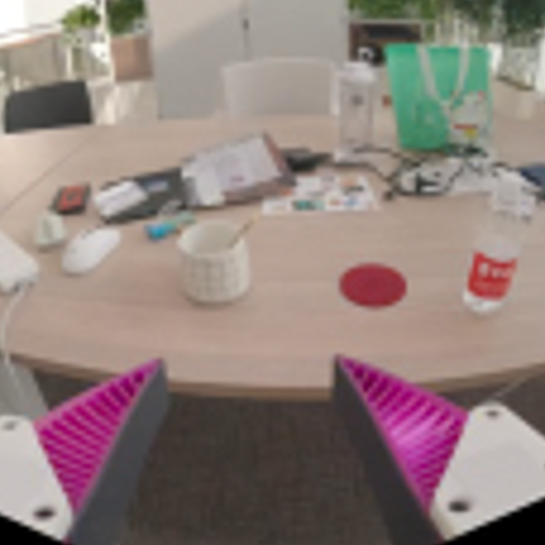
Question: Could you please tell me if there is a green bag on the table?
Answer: Yes, there is a green bag on the table.

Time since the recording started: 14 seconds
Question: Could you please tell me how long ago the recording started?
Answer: 14 seconds ago.

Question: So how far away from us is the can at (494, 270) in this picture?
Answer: 43.0 cm.

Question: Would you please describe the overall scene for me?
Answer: A light wooden table in a bright room holds a variety of items, including a white mug, a computer mouse, a flat red disc, bottles, papers, cables and a green bag. Chairs and plants can be seen in the background. Two gripper fingers with bright magenta inner surfaces reach in from the bottom of the view.

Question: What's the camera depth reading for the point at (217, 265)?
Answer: 49.3 cm.

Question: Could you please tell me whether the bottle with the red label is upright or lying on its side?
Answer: It is upright.

